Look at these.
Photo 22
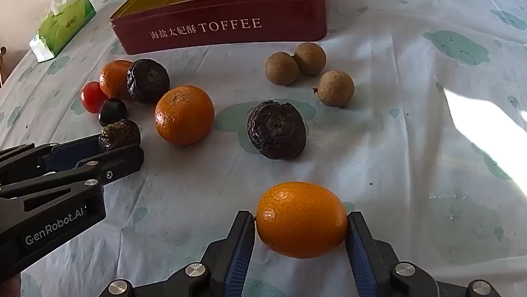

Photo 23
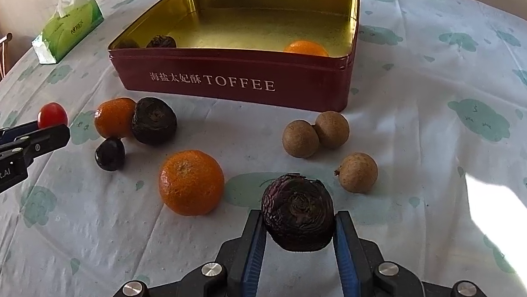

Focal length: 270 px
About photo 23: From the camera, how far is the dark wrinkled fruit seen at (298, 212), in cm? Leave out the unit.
11.0
